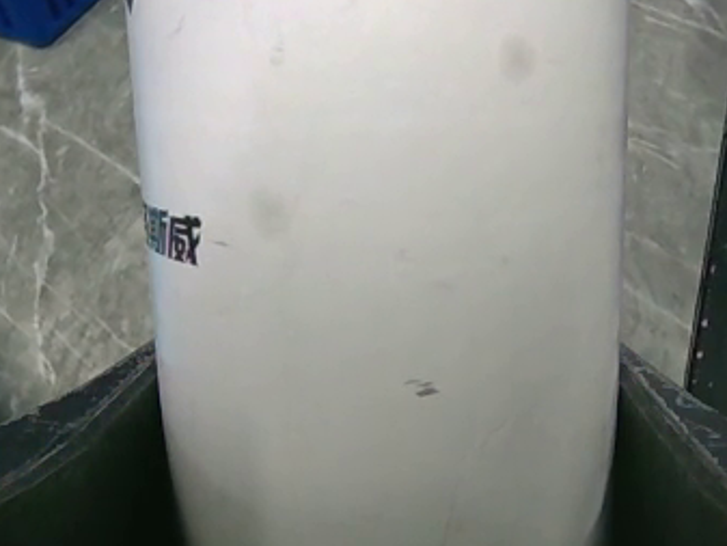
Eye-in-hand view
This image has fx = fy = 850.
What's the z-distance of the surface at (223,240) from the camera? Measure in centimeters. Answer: 9.0
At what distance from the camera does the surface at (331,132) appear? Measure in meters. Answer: 0.082
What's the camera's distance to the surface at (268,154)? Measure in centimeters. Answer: 8.5
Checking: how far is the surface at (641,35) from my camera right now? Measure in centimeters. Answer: 58.2
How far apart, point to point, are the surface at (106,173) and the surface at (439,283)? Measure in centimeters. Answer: 46.6
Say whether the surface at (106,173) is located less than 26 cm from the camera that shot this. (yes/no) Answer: no
